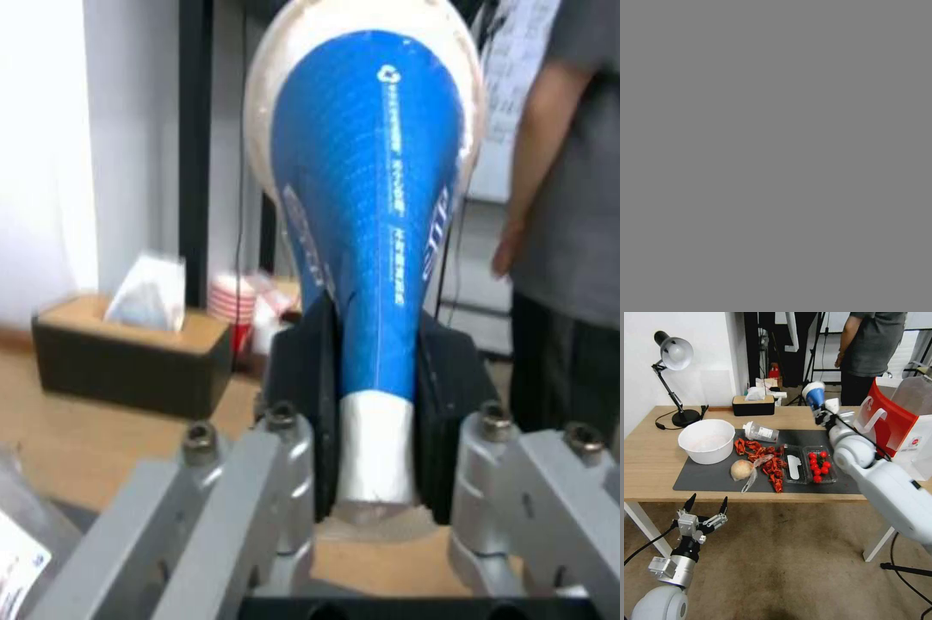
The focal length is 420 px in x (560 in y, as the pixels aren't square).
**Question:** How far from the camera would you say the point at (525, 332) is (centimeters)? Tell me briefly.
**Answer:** 85.6 centimeters from the camera.

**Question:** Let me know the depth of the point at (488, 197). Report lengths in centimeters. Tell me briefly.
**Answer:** 212.0 centimeters.

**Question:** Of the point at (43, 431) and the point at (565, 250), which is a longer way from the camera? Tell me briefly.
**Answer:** the point at (565, 250)

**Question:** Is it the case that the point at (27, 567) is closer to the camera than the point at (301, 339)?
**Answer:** No

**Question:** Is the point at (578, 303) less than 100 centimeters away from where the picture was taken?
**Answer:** Yes

